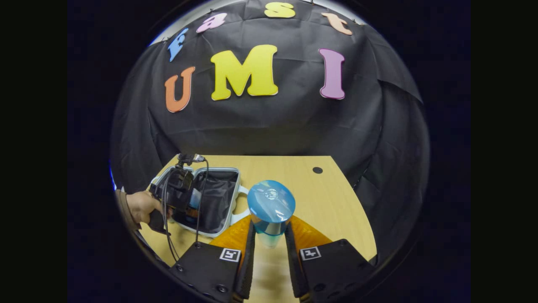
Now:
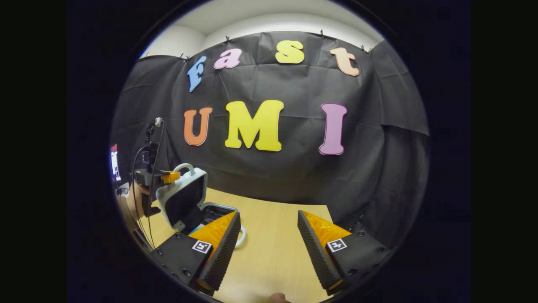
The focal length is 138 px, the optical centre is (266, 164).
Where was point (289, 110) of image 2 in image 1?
[283, 54]
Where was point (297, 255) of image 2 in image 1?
[317, 211]
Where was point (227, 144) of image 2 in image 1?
[214, 97]
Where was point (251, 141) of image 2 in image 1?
[243, 87]
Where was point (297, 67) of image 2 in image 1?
[288, 20]
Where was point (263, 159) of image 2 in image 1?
[258, 106]
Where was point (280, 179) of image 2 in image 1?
[279, 127]
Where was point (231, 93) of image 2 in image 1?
[216, 46]
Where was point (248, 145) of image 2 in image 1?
[239, 93]
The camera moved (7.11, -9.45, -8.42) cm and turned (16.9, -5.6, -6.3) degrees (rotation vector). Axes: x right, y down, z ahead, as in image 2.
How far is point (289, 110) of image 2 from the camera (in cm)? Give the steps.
In image 1: (283, 54)
Lens distortion: too large to triangulate
Estimated depth ≈ 71.6 cm
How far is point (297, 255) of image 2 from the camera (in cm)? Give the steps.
In image 1: (317, 211)
Lens distortion: too large to triangulate
Estimated depth ≈ 45.2 cm
